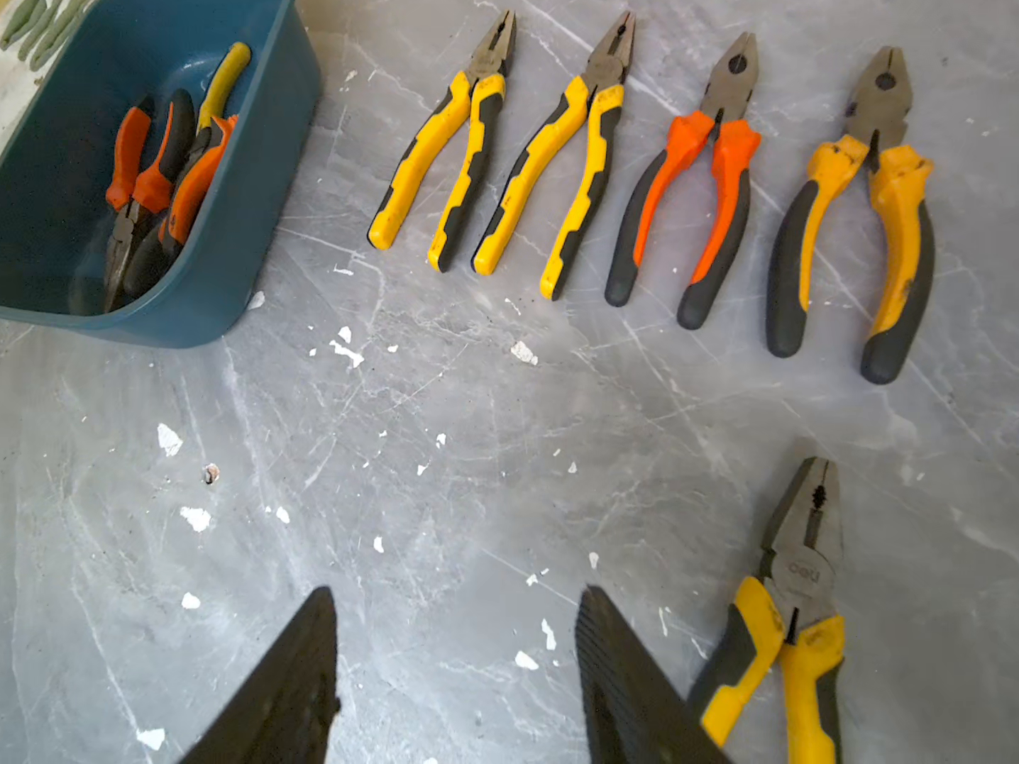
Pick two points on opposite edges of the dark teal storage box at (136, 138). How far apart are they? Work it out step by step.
True span ≈ 16.3 cm
Edges: (33, 100), (286, 195)
Span in pixels = sqrt((286 - 33)^2 + (195 - 100)^2) = 270 px
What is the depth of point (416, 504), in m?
0.232
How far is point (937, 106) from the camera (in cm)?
24.5
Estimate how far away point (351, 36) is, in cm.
35.6
